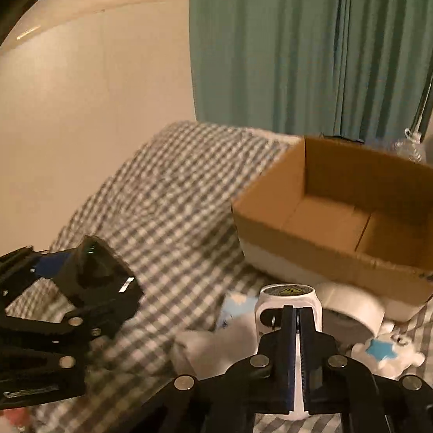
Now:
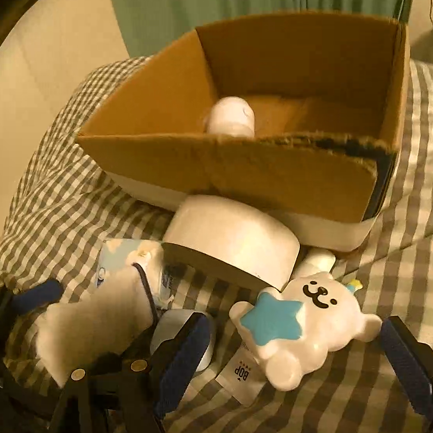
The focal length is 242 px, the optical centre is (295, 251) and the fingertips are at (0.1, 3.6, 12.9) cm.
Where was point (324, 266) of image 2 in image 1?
[389, 328]
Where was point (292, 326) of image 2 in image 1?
[391, 353]
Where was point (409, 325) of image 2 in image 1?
out of view
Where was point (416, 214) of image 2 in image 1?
out of view
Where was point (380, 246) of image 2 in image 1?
[418, 320]
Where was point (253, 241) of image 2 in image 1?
[371, 312]
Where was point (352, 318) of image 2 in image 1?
[413, 352]
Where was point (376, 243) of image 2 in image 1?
[416, 318]
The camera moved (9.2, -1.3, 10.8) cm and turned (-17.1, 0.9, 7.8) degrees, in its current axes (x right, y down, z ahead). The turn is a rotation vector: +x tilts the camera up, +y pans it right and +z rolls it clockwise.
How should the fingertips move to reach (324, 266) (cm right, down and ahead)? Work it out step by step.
In image 1: (389, 328)
Lens distortion: too large to triangulate
Estimated depth ≈ 16.2 cm
Right of the camera = (x - centre x) × depth / focal length = (324 - 295) × 16.2 / 242 = 1.9 cm
Down from the camera = (y - centre y) × depth / focal length = (266 - 251) × 16.2 / 242 = 1.0 cm
Offset = (right, down, depth) - fingertips = (1.9, 1.0, 16.2) - (0.1, 3.6, 12.9) = (1.8, -2.6, 3.3) cm
Between the fingers? no
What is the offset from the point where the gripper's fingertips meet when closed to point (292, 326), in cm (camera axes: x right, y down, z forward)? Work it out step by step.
In image 1: (391, 353)
Lens distortion: too large to triangulate
Estimated depth ≈ 10.1 cm
Right of the camera = (x - centre x) × depth / focal length = (292 - 295) × 10.1 / 242 = -0.1 cm
Down from the camera = (y - centre y) × depth / focal length = (326 - 251) × 10.1 / 242 = 3.1 cm
Offset = (right, down, depth) - fingertips = (-0.1, 3.1, 10.1) - (0.1, 3.6, 12.9) = (-0.2, -0.5, -2.8) cm
Between the fingers? maybe
